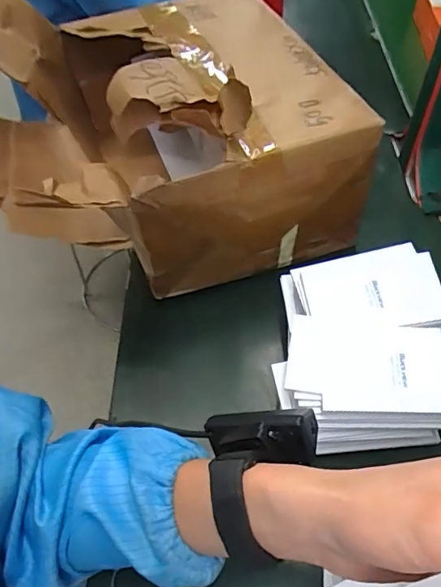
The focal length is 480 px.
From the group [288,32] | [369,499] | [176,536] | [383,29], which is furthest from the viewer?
[383,29]

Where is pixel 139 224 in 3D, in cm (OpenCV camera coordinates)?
(-6.9, -5.8, 42.6)

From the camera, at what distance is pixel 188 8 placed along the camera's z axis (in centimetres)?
63.0

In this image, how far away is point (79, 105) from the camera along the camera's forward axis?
2.227 ft

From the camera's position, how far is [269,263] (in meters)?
0.526

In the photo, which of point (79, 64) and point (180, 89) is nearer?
point (180, 89)

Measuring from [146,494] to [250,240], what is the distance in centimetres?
28.6

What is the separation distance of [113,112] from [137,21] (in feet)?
0.652

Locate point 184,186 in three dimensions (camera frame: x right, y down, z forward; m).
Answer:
(-0.029, -0.087, 0.411)

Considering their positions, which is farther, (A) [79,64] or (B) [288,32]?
(A) [79,64]

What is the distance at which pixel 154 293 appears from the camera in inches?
20.38

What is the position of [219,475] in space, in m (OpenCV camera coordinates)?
(0.000, 0.102, 0.258)

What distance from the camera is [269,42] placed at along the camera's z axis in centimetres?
55.5

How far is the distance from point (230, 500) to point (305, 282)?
0.763 feet

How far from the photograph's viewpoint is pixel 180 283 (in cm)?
50.5

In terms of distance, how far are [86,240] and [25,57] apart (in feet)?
0.668

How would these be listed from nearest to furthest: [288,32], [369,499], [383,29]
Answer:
[369,499]
[288,32]
[383,29]

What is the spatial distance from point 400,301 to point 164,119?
267 millimetres

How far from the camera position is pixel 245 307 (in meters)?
0.519

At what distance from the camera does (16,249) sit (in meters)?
1.724

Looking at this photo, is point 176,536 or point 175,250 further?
point 175,250

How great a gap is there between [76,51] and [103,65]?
0.037 metres

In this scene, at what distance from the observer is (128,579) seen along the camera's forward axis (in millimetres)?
361
